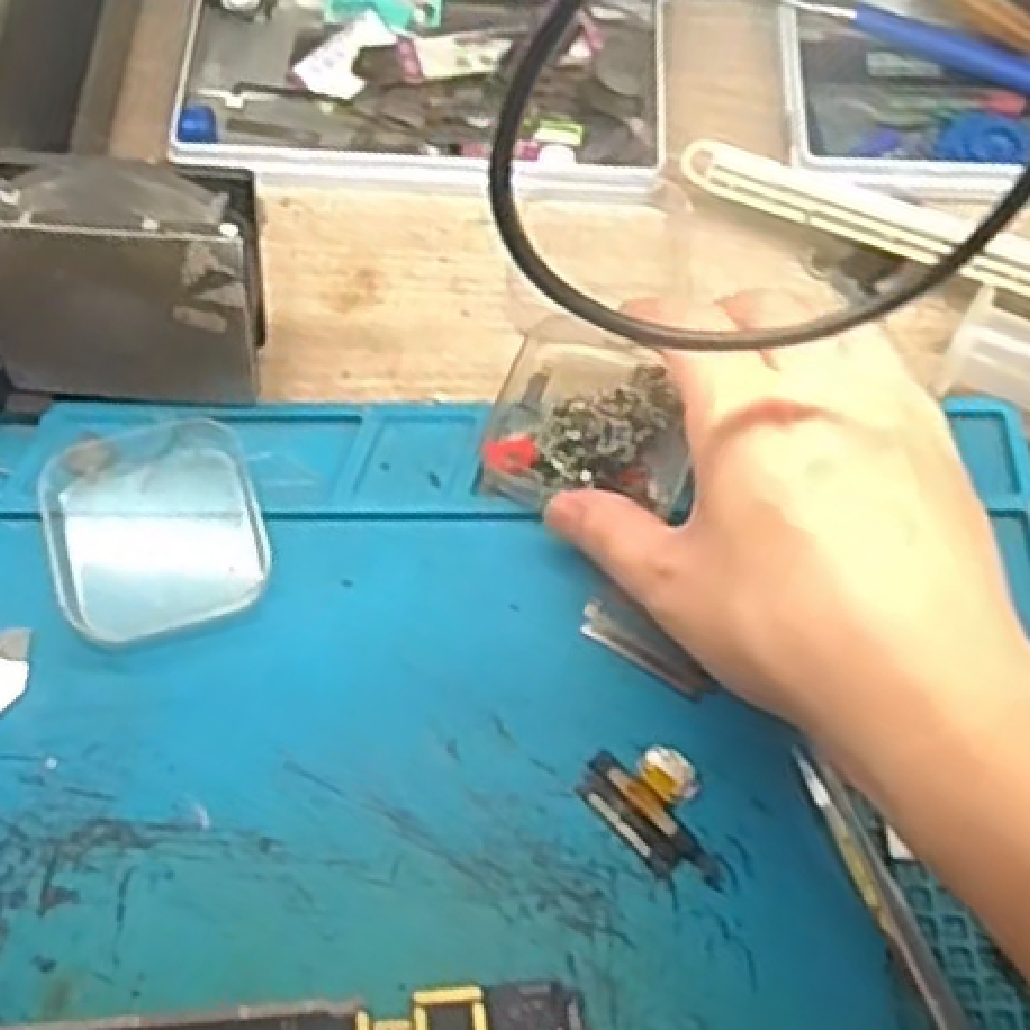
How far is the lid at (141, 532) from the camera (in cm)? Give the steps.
Endpoints: (49, 562), (260, 508)
Actual size: about 6.7 cm
Apparent size = sqrt((260 - 49)^2 + (562 - 508)^2) = 218 px
Focal length: about 1360 px
Distance = focal length * actual size / apparent size = 1360 * 6.7 / 218 = 41.8 cm
